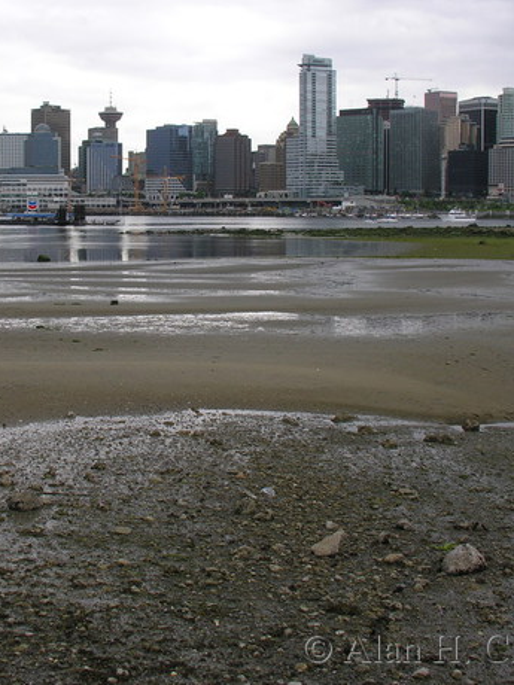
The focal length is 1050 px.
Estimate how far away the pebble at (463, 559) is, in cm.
512.0
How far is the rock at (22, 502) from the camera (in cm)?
622.0
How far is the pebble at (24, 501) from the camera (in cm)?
622.0
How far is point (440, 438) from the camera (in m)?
8.010
